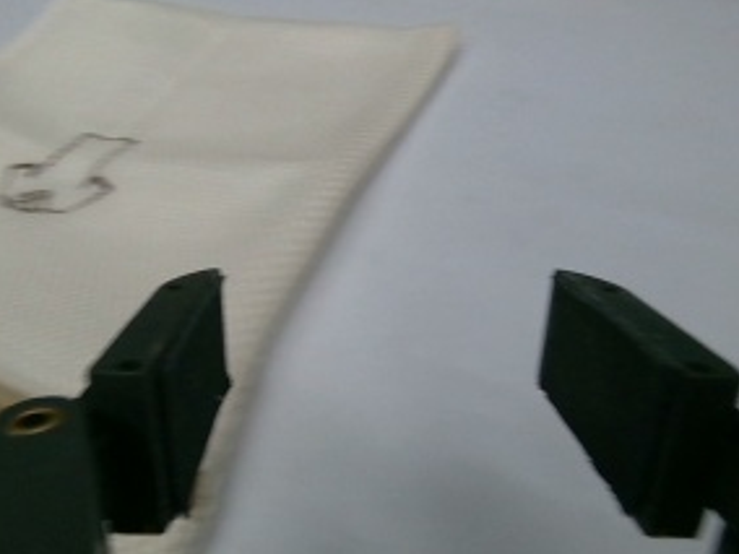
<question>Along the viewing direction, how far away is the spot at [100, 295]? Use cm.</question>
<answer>around 20.8 centimetres</answer>
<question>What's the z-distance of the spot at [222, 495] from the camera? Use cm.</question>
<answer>around 15.6 centimetres</answer>
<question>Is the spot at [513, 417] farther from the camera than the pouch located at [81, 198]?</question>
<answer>nope</answer>
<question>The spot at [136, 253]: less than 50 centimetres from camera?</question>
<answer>yep</answer>
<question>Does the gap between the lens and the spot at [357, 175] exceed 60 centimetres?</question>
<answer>nope</answer>
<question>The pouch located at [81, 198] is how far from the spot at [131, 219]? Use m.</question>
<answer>around 0.033 metres</answer>
